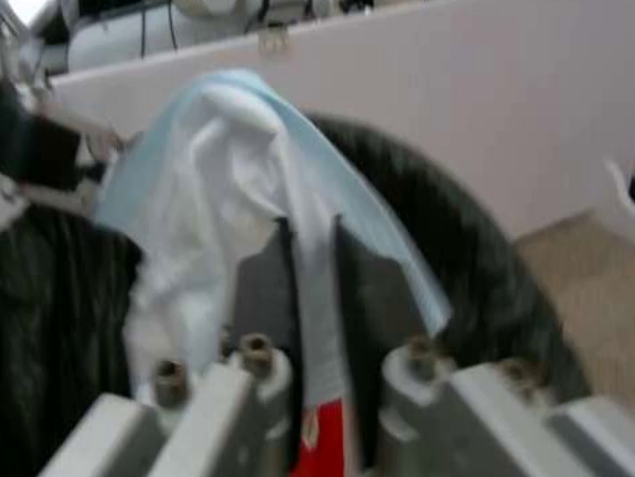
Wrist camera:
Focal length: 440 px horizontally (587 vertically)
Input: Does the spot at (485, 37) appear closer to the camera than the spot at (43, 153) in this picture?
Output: no
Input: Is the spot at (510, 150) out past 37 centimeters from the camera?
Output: yes
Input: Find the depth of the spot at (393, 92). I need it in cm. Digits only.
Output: 74.9
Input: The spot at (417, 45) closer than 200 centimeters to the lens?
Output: yes
